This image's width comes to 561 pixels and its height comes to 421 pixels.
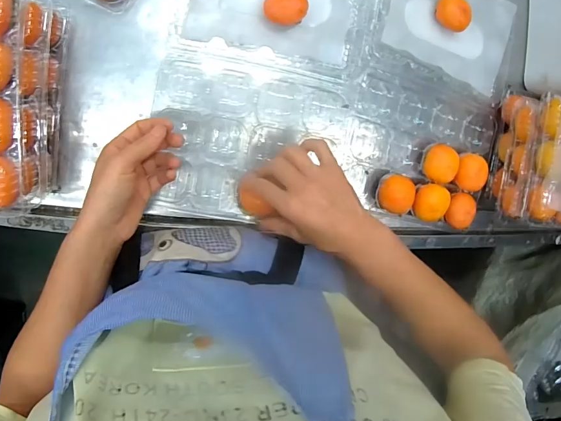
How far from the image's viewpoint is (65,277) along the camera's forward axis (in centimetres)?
30.5

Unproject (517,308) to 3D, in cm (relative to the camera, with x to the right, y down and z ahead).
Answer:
(44.4, 18.9, 63.2)

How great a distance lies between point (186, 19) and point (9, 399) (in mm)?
445

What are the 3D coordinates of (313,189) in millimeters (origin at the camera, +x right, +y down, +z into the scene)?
(32, -20, 386)

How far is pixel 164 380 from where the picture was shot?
0.706ft

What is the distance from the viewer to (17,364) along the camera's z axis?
0.290m

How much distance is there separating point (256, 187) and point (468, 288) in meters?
0.529

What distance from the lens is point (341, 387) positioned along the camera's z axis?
0.713 feet

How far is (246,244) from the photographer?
0.405 meters

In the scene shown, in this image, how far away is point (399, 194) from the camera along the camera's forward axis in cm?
48.1

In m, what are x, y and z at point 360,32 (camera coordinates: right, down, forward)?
(0.101, -0.215, 0.444)

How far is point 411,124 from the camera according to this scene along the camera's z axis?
49.6 centimetres

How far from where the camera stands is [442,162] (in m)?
0.481

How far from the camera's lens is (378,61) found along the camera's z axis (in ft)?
1.509

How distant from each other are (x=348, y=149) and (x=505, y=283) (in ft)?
1.500
